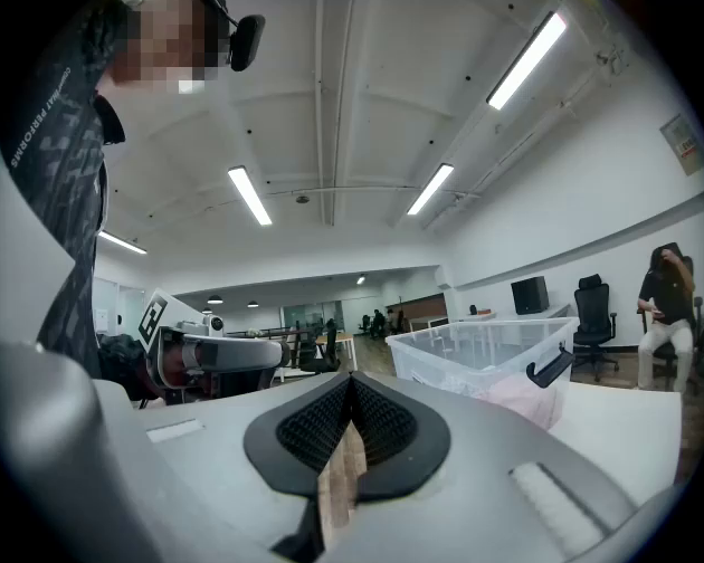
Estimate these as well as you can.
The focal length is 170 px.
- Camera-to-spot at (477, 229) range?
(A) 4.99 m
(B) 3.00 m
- (B)
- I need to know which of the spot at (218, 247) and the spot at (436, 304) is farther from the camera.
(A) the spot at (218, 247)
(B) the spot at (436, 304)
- (B)
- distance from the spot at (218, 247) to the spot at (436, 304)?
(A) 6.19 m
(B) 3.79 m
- (A)
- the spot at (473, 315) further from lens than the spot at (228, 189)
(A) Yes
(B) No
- (A)
